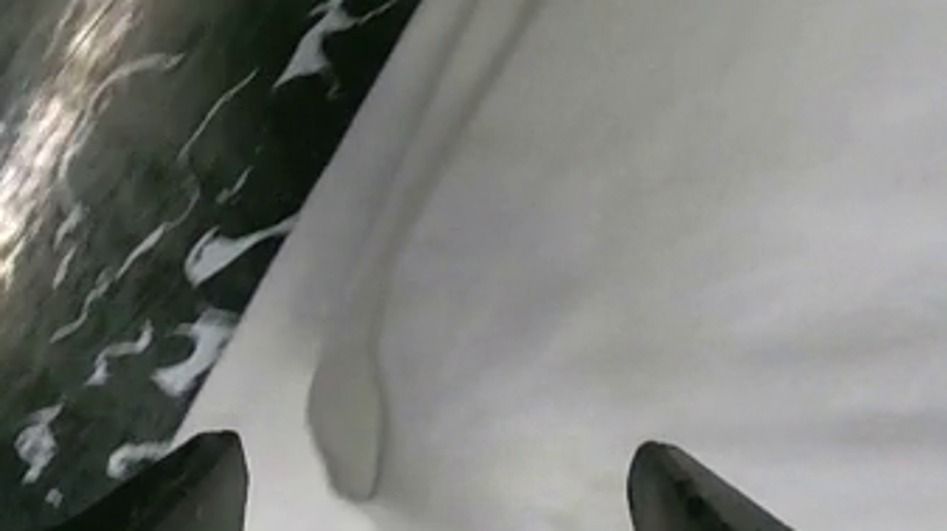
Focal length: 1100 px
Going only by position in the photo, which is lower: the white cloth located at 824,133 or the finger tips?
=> the finger tips
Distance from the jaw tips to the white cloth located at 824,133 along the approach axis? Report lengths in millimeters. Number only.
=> 53
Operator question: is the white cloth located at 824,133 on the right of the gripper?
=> yep
